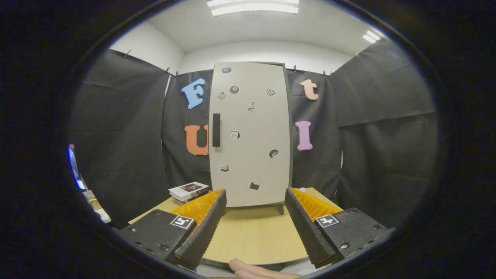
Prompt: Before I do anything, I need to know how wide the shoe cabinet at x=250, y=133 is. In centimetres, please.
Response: Around 34.6 cm, I'd say.

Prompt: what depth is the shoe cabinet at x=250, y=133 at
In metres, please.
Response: Roughly 0.509 m.

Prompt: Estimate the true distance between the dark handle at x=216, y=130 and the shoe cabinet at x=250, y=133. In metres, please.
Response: The distance is about 0.138 m.

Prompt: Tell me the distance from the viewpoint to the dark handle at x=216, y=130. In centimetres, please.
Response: That's 48.6 cm.

